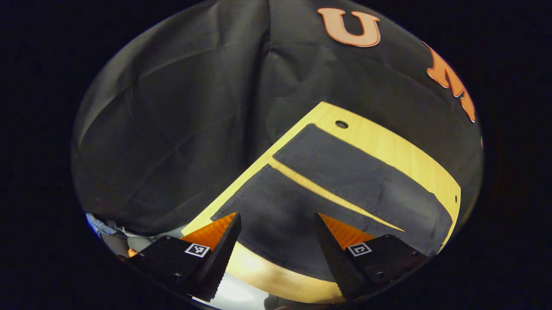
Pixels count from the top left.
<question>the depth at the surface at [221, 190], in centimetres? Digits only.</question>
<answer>90.2</answer>
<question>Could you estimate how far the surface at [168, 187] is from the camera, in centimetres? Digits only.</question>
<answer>58.3</answer>
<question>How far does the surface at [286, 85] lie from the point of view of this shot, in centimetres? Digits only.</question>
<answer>69.1</answer>
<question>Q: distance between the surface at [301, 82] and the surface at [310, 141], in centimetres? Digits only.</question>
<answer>49.8</answer>
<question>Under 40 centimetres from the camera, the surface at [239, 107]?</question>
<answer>Nope</answer>
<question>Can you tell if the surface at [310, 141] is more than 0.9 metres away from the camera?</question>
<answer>Nope</answer>
